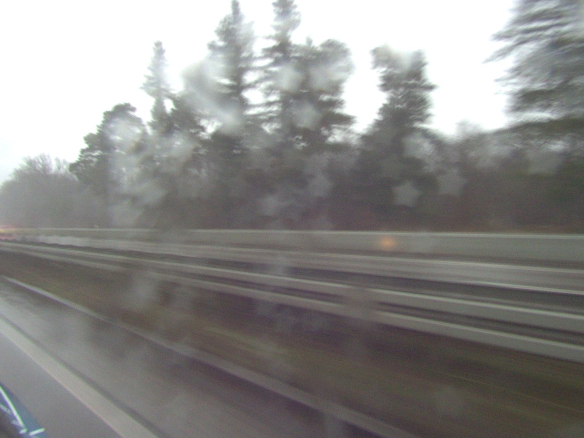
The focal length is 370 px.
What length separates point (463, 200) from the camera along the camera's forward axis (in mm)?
31283

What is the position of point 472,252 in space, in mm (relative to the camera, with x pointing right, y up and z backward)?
(1497, -272, -3021)

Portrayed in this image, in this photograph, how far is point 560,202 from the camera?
73.9 feet

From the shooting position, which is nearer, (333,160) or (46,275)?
(46,275)

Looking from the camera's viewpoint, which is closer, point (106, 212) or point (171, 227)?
point (171, 227)

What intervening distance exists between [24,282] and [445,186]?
30706mm

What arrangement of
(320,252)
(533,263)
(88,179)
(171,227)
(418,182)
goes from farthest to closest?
1. (88,179)
2. (171,227)
3. (418,182)
4. (320,252)
5. (533,263)

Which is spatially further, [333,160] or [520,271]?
[333,160]

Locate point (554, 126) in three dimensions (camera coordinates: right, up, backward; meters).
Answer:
(14.26, 4.89, -19.66)

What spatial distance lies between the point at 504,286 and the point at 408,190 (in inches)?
1175

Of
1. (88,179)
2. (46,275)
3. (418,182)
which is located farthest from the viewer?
(88,179)

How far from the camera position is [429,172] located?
3182 cm

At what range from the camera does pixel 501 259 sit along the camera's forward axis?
2878mm

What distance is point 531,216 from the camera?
2.75 m

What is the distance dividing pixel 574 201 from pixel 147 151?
184 ft

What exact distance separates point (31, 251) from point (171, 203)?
139 feet

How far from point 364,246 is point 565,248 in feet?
5.40

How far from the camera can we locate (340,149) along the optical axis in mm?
32125

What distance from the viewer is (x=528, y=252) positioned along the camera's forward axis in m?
2.75

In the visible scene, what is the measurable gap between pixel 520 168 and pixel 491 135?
435 centimetres

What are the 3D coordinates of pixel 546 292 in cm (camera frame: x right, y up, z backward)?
(221, -62, -315)

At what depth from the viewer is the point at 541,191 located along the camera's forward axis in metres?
23.5

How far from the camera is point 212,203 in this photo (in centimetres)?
5297
